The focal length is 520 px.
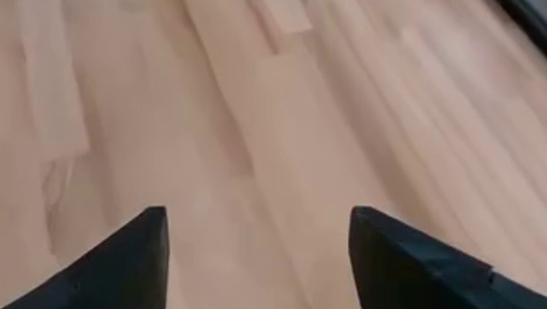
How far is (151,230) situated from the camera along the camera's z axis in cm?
8.9

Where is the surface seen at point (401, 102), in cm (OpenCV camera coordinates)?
(13.1, -5.4, 55.5)

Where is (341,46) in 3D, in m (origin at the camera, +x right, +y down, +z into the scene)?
(0.074, -0.121, 0.588)

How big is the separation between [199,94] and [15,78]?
182mm

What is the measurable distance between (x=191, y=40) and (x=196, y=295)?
278mm

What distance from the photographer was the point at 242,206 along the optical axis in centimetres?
45.2

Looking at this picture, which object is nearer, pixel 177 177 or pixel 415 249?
pixel 415 249

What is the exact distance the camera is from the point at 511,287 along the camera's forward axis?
0.243ft

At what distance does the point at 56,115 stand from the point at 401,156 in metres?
0.332

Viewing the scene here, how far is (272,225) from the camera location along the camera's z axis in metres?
0.448

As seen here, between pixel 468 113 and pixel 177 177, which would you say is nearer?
pixel 177 177

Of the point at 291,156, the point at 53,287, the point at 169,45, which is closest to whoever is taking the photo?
the point at 53,287

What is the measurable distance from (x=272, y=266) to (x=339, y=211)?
0.083 meters

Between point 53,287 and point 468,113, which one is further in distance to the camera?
point 468,113

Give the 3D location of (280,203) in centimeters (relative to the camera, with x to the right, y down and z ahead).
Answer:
(0.5, 4.2, 46.1)

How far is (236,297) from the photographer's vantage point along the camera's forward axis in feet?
1.335

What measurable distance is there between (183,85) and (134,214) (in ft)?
0.495

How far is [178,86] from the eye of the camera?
513 millimetres

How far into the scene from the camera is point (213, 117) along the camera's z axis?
500mm

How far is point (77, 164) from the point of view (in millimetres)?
443

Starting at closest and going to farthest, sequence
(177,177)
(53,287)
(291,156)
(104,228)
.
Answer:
(53,287) < (104,228) < (177,177) < (291,156)

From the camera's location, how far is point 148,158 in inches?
18.11

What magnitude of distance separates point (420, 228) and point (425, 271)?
1.353 ft
